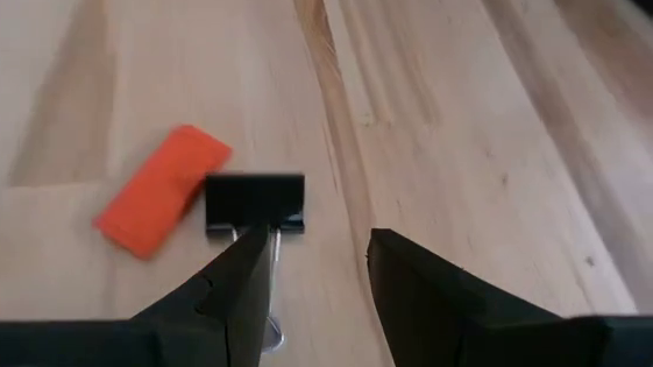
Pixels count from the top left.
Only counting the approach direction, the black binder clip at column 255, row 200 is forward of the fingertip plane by 1.5 centimetres.
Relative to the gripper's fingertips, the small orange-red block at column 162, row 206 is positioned 5.1 centimetres to the left, 0.3 centimetres up and 1.3 centimetres forward.
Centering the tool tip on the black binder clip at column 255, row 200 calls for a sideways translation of 2.1 centimetres to the left.
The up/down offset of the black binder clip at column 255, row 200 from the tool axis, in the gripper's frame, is 0.5 centimetres up.
